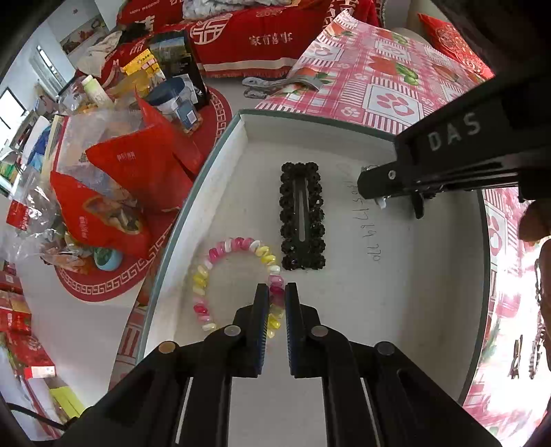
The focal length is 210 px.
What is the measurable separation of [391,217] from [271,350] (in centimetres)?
12.2

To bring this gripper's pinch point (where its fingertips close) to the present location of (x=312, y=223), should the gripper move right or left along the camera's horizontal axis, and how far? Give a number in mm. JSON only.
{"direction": "right", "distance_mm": 23}

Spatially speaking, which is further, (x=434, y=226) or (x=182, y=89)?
(x=182, y=89)

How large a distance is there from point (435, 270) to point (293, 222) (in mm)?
112

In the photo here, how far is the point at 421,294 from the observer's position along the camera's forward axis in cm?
11.9

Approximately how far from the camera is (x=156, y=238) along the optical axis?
369 mm

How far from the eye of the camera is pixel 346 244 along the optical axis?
0.135m

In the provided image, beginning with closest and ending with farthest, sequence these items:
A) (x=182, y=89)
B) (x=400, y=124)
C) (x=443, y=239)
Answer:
(x=443, y=239) < (x=400, y=124) < (x=182, y=89)

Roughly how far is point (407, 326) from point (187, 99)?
0.543m

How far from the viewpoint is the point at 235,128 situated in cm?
14.6

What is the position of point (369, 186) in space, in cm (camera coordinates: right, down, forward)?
(5.7, -3.0, 12.2)

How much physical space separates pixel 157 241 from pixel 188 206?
1.000ft

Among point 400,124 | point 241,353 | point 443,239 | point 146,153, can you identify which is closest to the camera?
point 241,353

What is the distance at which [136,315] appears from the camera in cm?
11.6

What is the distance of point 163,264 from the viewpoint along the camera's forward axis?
0.111m

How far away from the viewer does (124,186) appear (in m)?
0.287

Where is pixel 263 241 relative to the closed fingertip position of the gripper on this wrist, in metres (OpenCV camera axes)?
(-0.009, -0.030, 0.011)

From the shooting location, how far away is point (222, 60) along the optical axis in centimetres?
86.5

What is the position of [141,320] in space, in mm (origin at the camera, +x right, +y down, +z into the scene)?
(-94, 59, 116)

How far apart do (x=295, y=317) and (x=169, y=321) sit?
0.088 meters

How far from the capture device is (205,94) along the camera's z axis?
46.4 cm

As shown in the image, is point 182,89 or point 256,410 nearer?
point 256,410

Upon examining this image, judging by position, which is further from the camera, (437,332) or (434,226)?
(434,226)

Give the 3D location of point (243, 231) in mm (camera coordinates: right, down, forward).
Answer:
(-23, -2, 146)

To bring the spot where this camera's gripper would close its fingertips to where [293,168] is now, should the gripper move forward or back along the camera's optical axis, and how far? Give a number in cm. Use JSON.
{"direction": "forward", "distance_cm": 2.0}

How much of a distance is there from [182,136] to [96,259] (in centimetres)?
32.5

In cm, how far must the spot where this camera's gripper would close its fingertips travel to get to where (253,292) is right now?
1.5
